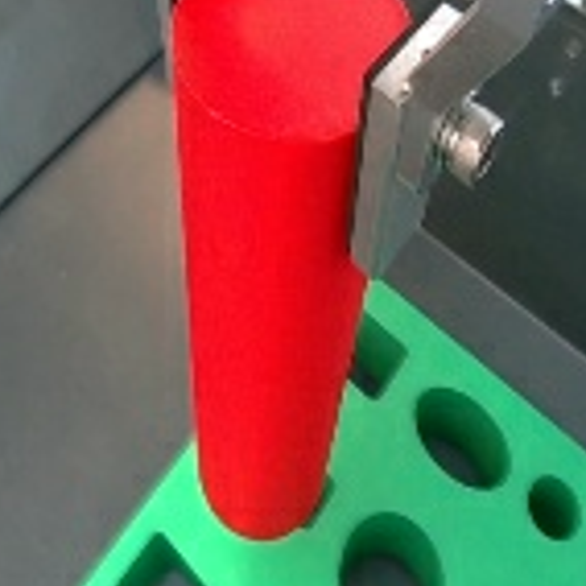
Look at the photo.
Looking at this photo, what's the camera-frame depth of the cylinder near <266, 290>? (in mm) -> Close to 148mm.
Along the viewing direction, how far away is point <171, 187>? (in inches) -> It's roughly 20.1in from the lens.
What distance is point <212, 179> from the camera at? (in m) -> Maybe 0.133m.
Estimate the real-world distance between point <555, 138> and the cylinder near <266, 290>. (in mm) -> That's roughly 288mm.
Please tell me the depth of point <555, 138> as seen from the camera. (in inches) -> 14.9in from the camera.
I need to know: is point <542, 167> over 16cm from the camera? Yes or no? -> yes
